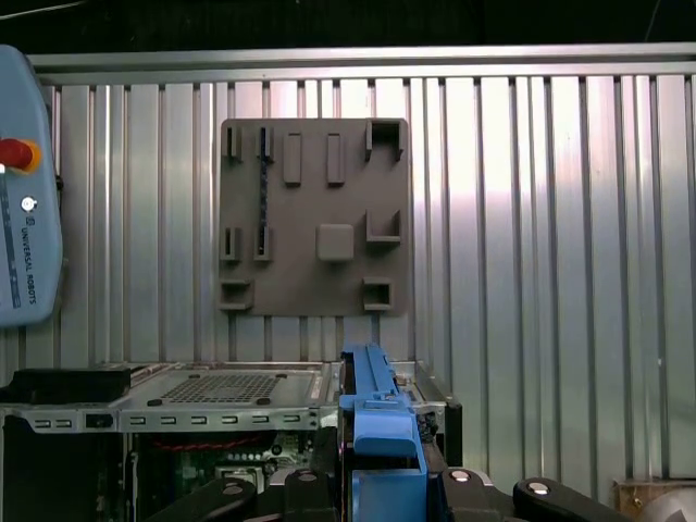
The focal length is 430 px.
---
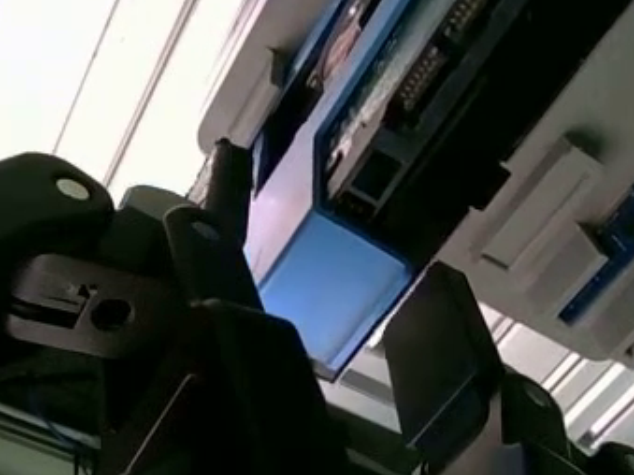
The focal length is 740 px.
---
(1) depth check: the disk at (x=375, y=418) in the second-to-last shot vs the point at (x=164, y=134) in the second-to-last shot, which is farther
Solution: point at (x=164, y=134) in the second-to-last shot
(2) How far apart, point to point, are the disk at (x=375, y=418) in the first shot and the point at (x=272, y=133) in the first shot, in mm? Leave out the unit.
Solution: 395
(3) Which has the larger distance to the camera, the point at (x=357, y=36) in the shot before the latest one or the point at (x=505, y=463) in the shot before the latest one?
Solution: point at (x=357, y=36) in the shot before the latest one
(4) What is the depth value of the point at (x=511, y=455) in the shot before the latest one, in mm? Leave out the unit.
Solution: 472
